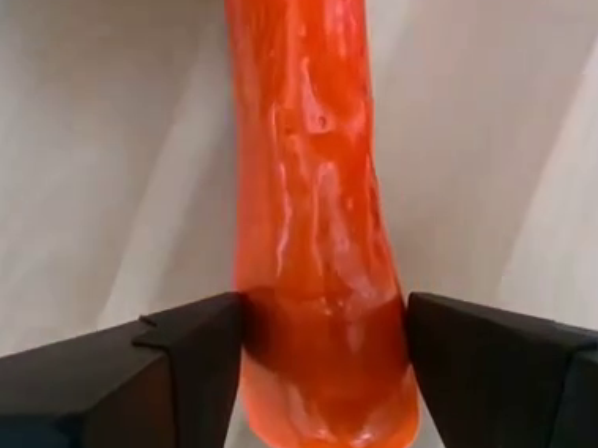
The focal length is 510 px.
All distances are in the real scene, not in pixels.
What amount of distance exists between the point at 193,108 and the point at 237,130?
1.3cm

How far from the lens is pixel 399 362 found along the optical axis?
0.10 meters

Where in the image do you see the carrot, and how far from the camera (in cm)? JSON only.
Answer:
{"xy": [313, 218], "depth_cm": 8.9}

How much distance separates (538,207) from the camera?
4.66 inches

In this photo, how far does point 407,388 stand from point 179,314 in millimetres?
47

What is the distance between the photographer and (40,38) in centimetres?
9.8

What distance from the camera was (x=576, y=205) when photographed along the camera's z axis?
120 mm

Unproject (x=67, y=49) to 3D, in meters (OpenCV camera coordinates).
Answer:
(-0.046, -0.034, 0.099)

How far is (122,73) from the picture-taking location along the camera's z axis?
101 mm

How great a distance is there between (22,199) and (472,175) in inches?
3.77

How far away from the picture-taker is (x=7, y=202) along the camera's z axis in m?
0.10

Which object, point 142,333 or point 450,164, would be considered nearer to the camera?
point 142,333

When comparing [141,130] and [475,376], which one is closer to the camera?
[475,376]

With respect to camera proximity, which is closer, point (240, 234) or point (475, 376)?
point (475, 376)

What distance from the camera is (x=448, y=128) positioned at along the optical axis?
0.11 meters

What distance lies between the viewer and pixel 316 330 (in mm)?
90

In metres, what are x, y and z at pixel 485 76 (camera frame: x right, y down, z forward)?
(0.040, -0.032, 0.113)

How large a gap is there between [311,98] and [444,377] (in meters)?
0.05
